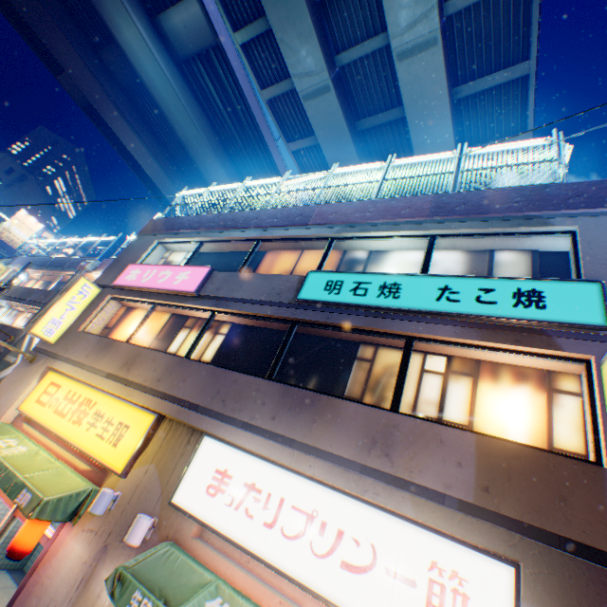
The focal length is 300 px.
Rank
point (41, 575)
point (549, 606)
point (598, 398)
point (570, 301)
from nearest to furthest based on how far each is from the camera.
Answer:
1. point (549, 606)
2. point (598, 398)
3. point (570, 301)
4. point (41, 575)

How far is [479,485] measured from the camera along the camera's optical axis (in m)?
4.23

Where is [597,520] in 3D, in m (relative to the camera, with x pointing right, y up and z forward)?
(3.52, -2.60, 3.64)

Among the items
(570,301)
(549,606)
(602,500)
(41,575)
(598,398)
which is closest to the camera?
(549,606)

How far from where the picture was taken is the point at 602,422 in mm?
4168

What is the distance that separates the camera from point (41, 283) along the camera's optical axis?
971 inches

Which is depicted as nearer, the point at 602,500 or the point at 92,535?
the point at 602,500

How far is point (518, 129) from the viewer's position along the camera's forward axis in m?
16.4

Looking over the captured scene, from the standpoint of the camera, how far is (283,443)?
559 cm

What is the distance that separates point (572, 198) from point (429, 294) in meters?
3.83

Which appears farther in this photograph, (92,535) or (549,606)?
(92,535)

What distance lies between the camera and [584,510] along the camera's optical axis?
373 centimetres

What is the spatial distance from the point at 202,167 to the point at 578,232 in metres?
26.9

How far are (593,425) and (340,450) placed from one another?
144 inches

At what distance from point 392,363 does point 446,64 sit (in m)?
15.7

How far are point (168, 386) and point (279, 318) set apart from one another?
126 inches

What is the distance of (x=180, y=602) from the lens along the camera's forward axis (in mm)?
4250

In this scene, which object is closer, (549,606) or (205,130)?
(549,606)

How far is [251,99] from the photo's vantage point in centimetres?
2198

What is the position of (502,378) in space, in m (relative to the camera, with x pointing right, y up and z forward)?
(3.61, -1.37, 5.51)

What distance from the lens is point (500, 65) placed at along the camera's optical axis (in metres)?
14.6

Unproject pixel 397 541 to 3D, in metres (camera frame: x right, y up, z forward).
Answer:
(1.33, -3.34, 4.27)

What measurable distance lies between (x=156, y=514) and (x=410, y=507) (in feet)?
15.8
